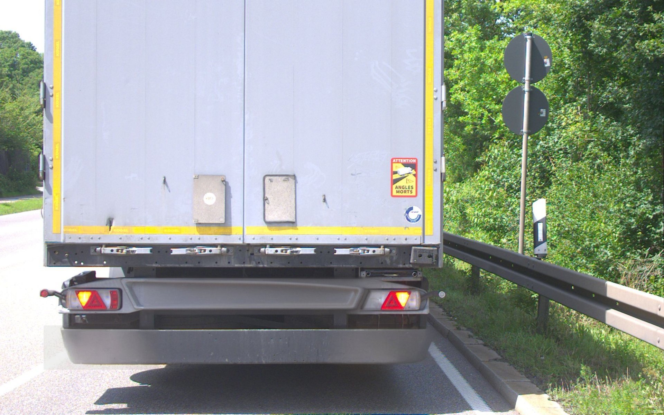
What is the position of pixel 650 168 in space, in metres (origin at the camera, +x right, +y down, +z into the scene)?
(4.22, -0.45, 15.59)

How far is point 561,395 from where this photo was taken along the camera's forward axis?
8.07 metres

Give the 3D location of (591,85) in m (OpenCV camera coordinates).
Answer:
(4.72, -2.10, 21.36)

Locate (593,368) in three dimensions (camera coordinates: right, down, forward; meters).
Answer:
(2.07, 1.28, 9.28)

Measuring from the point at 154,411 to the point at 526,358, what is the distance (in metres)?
3.22

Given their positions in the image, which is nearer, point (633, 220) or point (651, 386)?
point (651, 386)

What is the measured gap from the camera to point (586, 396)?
783 cm

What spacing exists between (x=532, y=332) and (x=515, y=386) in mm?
2568

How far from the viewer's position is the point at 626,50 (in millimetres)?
16457

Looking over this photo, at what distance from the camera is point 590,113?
68.1 ft

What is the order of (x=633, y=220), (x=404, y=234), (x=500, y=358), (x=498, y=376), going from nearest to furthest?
(x=404, y=234) → (x=498, y=376) → (x=500, y=358) → (x=633, y=220)

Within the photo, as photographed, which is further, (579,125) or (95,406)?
(579,125)

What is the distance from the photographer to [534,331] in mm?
11271

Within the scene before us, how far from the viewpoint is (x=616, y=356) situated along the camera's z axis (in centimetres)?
973

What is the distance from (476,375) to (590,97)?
1231 centimetres

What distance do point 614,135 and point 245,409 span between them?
1262 cm

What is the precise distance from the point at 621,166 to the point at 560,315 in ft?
24.1

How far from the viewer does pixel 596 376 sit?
8855mm

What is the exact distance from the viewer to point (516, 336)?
10838 millimetres

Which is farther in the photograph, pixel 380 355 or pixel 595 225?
pixel 595 225

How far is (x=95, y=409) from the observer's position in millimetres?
7782

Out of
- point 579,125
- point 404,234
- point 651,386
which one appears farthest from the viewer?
point 579,125

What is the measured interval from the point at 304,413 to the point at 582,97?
1428cm
